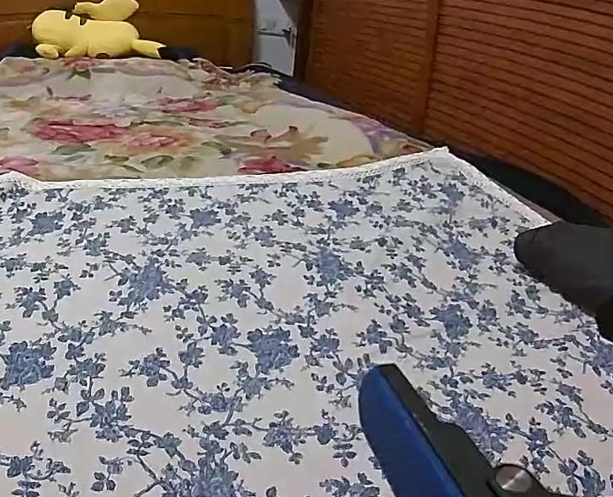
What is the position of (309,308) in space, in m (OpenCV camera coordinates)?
(0.004, 0.062, 0.548)

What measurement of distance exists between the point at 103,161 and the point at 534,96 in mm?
899

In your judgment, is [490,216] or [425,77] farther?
[425,77]

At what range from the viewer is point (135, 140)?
101.5 centimetres

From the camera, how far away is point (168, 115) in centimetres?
122.2

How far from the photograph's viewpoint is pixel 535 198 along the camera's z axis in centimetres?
89.7

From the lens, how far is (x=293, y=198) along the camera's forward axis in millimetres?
830

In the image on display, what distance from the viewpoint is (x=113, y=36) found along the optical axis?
1568mm

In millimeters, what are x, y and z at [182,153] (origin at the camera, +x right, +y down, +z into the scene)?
(-236, -184, 970)

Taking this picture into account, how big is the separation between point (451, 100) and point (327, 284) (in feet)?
2.788

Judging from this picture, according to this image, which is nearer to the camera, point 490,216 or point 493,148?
point 490,216

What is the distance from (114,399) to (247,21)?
6.396 feet

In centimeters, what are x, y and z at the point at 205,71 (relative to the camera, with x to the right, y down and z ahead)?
(-32.7, -61.2, 169.4)

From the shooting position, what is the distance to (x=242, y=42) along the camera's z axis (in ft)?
6.628

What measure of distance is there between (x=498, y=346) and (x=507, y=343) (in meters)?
0.013

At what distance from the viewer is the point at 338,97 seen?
1711mm

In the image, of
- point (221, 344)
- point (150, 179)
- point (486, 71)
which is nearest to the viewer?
point (221, 344)

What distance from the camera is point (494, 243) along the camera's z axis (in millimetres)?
759

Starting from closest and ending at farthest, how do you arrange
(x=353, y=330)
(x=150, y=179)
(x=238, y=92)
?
(x=353, y=330)
(x=150, y=179)
(x=238, y=92)

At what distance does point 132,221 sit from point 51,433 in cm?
39.1

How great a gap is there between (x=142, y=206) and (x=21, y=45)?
45.53 inches

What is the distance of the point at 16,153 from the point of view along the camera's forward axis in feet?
2.740

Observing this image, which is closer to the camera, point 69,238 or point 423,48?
point 69,238
